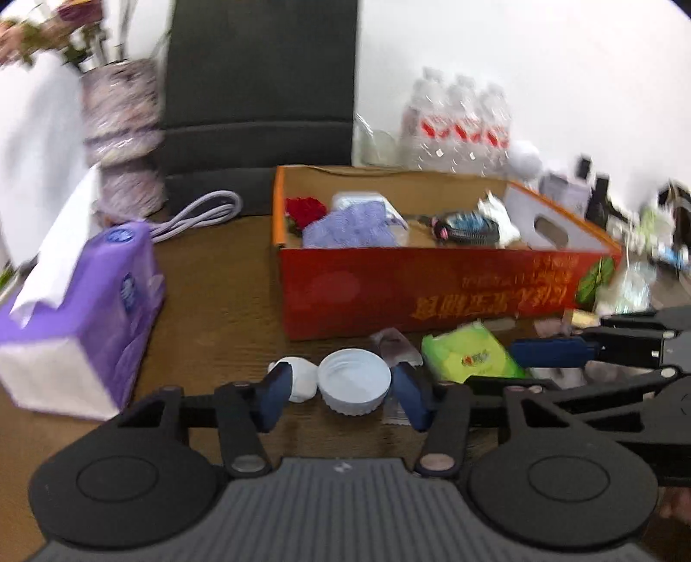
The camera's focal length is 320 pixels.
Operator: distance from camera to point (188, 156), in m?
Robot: I'd say 0.357 m.
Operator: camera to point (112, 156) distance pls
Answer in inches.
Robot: That's 12.7 in.
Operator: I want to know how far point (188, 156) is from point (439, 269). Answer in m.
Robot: About 0.345 m.
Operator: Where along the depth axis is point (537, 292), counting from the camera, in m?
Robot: I'd estimate 0.234 m.
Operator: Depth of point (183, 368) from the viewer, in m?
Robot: 0.187 m or so.
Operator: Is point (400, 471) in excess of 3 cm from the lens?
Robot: yes
